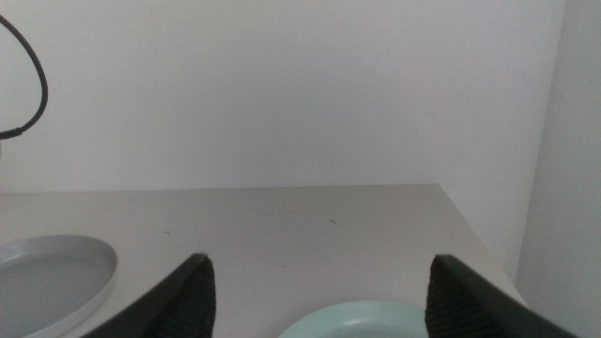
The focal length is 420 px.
The pale mint green bowl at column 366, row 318 — how far ahead of the fingertips along the approach axis?
The pale mint green bowl is 199 millimeters ahead.
how much to nudge the hand left or right for the pale mint green bowl
49 millimeters right to line up with the pale mint green bowl.
Robot, how far up or down in your own frame do you need to shift to line up with the pale mint green bowl?
Roughly 177 millimeters down.
